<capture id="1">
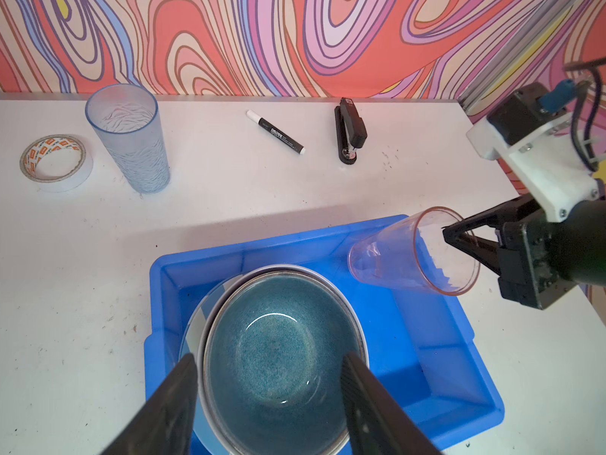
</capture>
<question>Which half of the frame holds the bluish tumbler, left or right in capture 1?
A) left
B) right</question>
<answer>A)</answer>
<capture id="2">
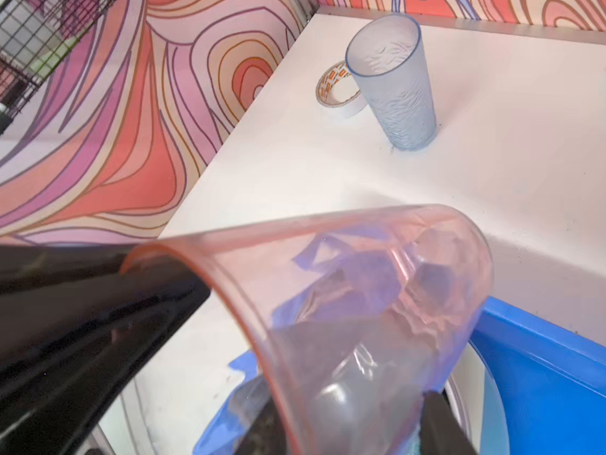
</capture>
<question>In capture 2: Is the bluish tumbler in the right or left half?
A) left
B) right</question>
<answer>B)</answer>
